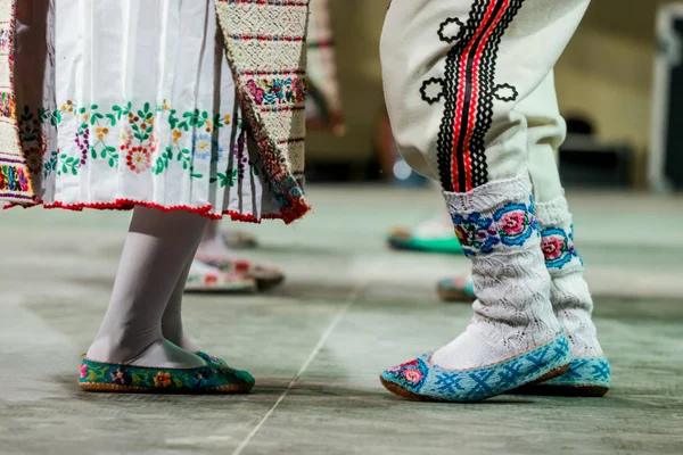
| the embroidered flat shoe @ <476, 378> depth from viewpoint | 2.6 m |
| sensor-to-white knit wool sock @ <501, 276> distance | 2.6 m |
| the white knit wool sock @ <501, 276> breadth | 0.1 m |
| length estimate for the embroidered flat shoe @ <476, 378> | 0.3 m |
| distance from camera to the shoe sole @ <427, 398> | 2.6 m |
